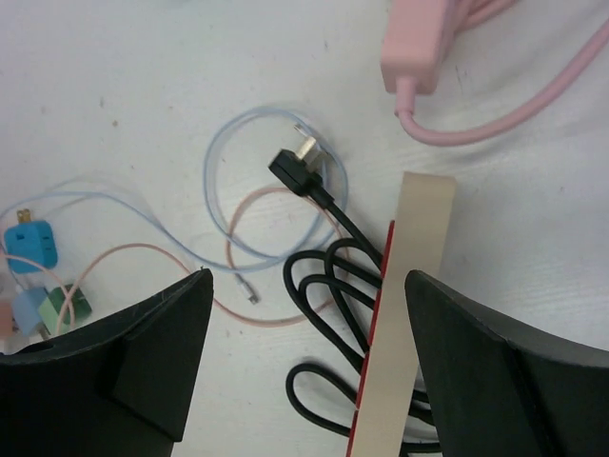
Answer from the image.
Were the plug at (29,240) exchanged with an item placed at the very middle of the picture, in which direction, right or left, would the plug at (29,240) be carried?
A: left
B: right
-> B
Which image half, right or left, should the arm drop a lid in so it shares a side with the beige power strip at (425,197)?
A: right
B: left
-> A
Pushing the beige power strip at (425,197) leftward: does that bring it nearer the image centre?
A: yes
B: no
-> A
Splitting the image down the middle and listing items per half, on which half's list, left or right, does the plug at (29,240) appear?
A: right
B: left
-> B
